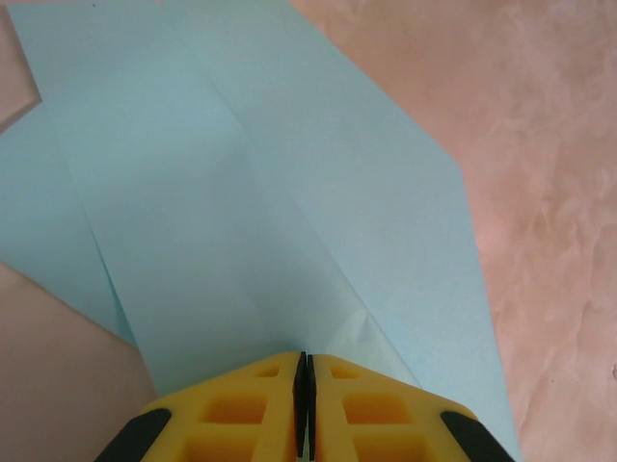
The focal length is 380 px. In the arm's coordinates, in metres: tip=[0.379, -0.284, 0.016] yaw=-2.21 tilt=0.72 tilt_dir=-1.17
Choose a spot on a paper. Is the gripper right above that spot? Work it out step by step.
Paper: pixel (242, 192)
Spot straight below the gripper: (300, 370)
Error right in the image ~ -0.016 m
Error up in the image ~ 0.044 m
Image right, in the arm's axes = (cos(yaw), sin(yaw)) = (cos(-2.21), sin(-2.21)) = (-0.597, -0.803)
Image up, in the arm's axes = (-sin(yaw), cos(yaw)) = (0.803, -0.597)
Move = error right * image right + error up * image up = -0.016 * (-0.597, -0.803) + 0.044 * (0.803, -0.597) = (0.045, -0.013) m
Target = tip + move = (0.379, -0.284) + (0.045, -0.013) = (0.424, -0.297) m
Length of the move = sqrt(0.045**2 + (-0.013)**2) = 0.047 m
Lined up (within 0.02 m)? 0.047 >= 0.02, so no
